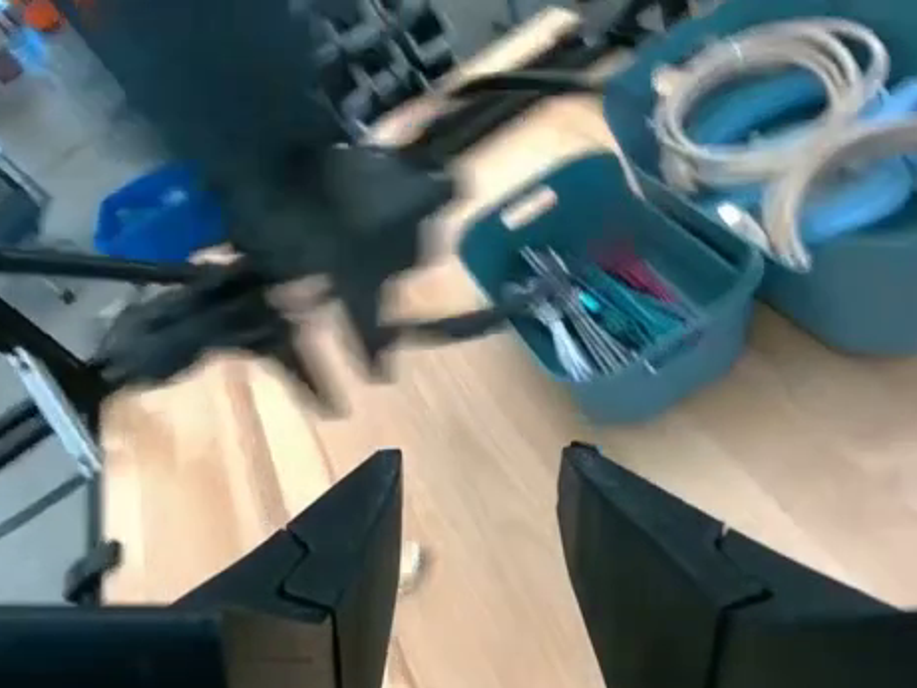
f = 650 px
1. Advance the TCP 10 cm along its approach direction: would it remain short of the smaller teal bin at <711, 267>? (Y/N)
Y
2. Checking alignment with the smaller teal bin at <711, 267>: does the arm go left or right?
Right
